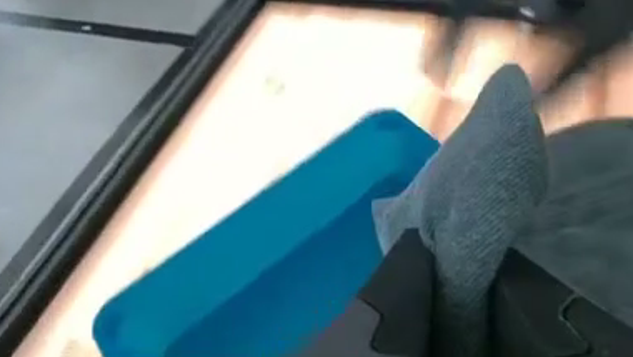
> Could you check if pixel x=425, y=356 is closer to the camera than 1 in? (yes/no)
no
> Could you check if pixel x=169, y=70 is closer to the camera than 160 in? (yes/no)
yes
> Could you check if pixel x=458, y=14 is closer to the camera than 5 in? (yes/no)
no
